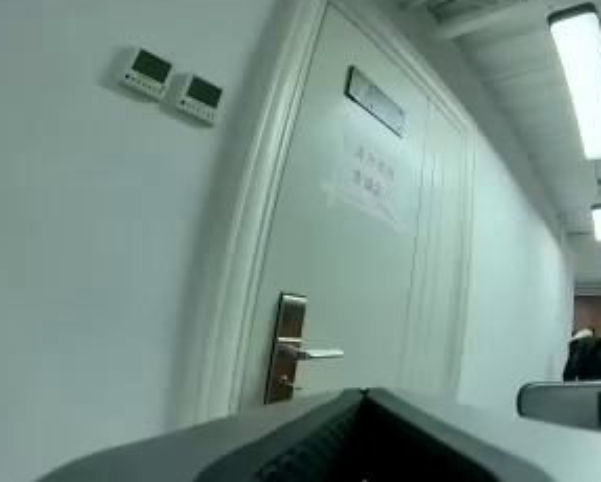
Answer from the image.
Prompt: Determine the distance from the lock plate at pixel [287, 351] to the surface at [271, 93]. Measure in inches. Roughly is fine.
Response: 24in

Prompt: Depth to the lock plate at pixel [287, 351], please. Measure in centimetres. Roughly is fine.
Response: 74cm

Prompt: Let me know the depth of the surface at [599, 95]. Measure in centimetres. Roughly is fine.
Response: 98cm

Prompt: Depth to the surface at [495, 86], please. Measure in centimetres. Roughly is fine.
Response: 154cm

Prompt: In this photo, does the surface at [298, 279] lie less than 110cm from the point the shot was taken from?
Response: Yes

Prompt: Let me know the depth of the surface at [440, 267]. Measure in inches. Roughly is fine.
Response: 46in

